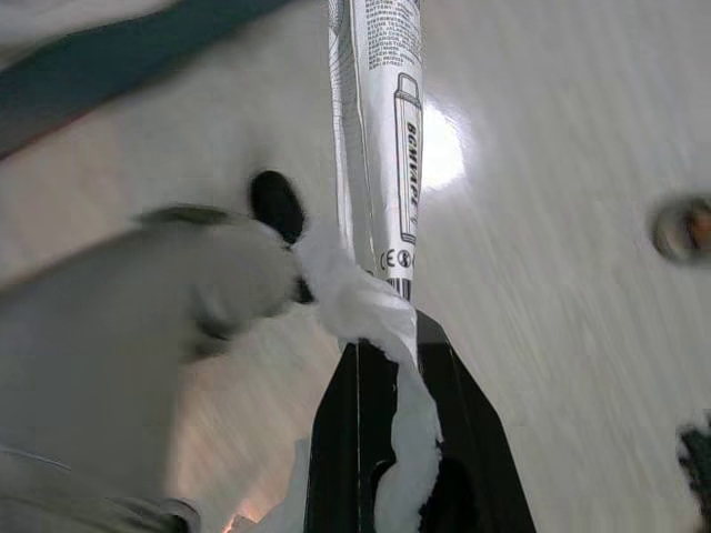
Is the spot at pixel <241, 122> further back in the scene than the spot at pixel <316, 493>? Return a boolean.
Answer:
true
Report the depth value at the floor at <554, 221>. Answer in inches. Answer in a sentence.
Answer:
The image puts the floor at <554, 221> at a depth of 26.5 inches.
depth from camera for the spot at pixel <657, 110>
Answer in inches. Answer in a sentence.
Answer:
The camera depth at the spot at pixel <657, 110> is 25.9 inches.
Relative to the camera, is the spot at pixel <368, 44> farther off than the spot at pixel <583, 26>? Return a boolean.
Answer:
false
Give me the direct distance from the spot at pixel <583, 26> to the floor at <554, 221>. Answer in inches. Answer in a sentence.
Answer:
Measured point to point, the spot at pixel <583, 26> and the floor at <554, 221> are 11.1 inches apart.
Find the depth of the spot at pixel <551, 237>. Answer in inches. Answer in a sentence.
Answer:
Measured from the camera, the spot at pixel <551, 237> is 26.6 inches away.
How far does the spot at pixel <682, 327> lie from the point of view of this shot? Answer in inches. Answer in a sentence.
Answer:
The estimated depth of the spot at pixel <682, 327> from the camera is 27.8 inches.
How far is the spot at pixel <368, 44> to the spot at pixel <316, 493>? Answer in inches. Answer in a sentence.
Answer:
The spot at pixel <316, 493> lies at a distance from the spot at pixel <368, 44> of about 4.8 inches.
